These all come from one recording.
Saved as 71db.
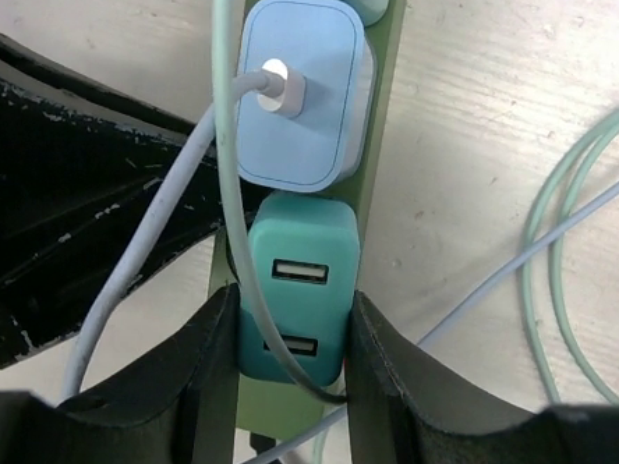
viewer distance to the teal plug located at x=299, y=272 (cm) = 12.9
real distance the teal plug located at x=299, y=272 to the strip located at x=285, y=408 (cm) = 6.6
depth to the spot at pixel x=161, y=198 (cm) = 11.3
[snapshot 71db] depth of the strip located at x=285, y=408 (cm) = 17.5
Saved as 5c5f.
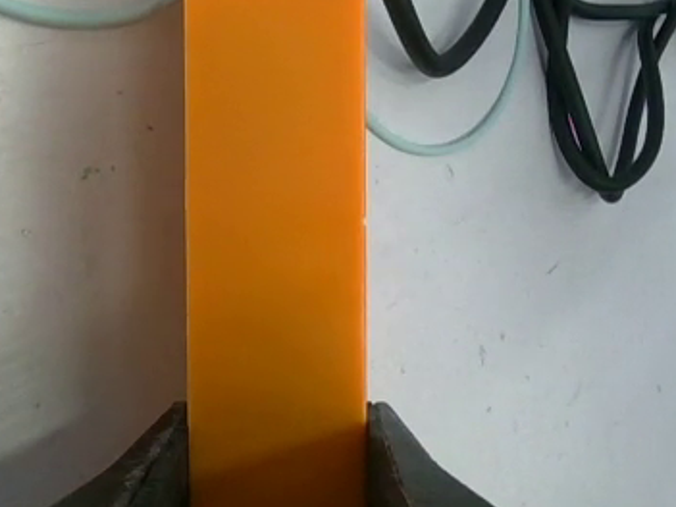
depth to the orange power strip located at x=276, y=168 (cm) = 12.2
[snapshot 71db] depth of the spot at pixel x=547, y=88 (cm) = 17.8
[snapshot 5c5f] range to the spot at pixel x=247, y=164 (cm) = 12.1
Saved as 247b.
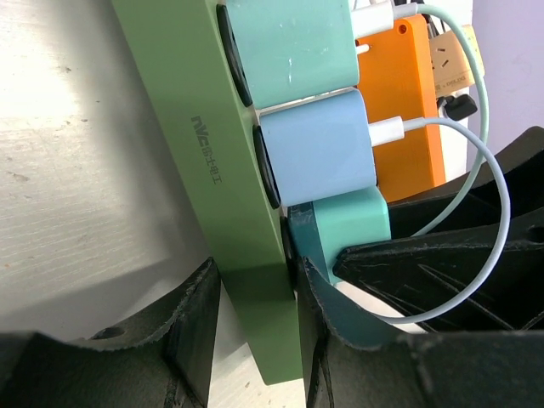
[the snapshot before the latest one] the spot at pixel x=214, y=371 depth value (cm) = 12.0
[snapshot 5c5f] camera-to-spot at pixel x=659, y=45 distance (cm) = 36.5
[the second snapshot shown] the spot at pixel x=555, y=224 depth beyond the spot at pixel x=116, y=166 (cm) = 15.2
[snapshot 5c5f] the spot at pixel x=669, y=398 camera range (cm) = 41.0
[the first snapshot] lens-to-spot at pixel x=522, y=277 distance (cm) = 18.9
